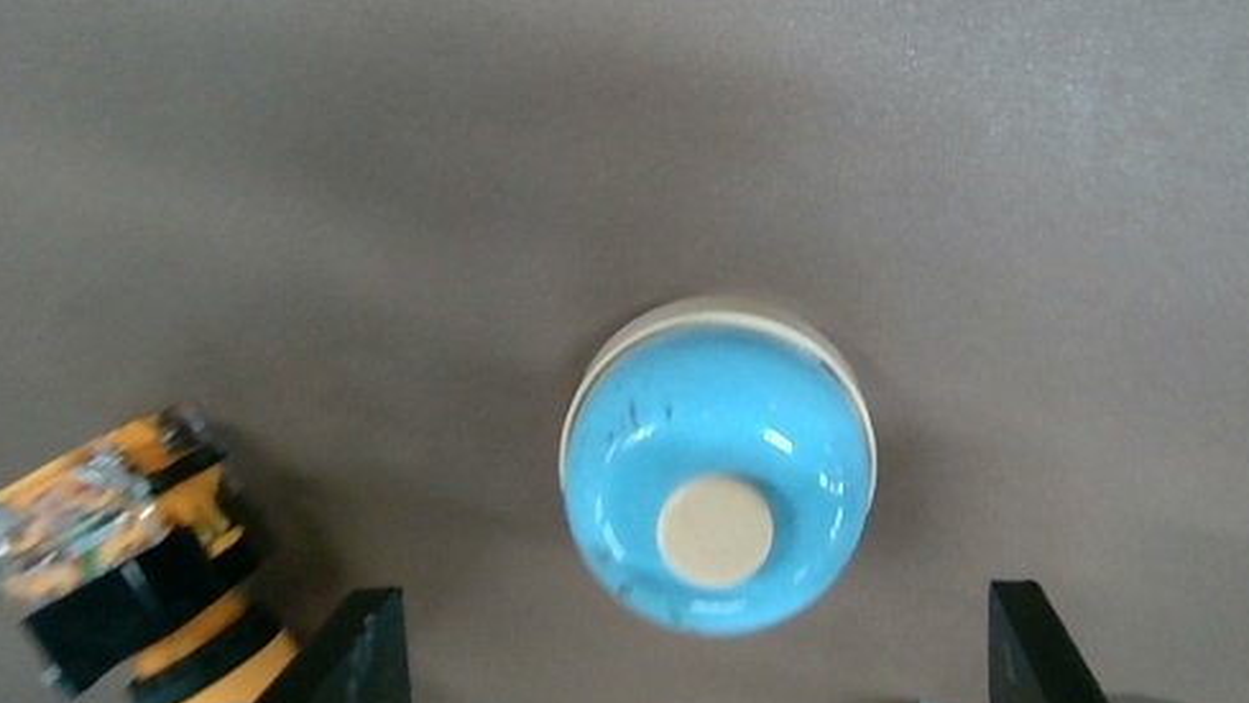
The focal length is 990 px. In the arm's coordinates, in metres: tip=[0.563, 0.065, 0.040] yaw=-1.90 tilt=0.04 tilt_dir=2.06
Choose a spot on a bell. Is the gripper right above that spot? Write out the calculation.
Bell: pixel (719, 471)
Going straight down, the gripper lands at: (699, 583)
Error right in the picture ≈ 0.003 m
Error up in the picture ≈ 0.018 m
Picture right, in the arm's axes = (cos(yaw), sin(yaw)) = (cos(-1.90), sin(-1.90)) = (-0.323, -0.946)
Picture up, in the arm's axes = (-sin(yaw), cos(yaw)) = (0.946, -0.323)
Move = error right × picture right + error up × picture up = 0.003 × (-0.323, -0.946) + 0.018 × (0.946, -0.323) = (0.016, -0.009) m
Target = tip + move = (0.563, 0.065) + (0.016, -0.009) = (0.579, 0.056) m
Distance to move = √(0.016² + (-0.009)²) = 0.018 m
Lined up (within 0.02 m)? 0.018 < 0.02, so yes
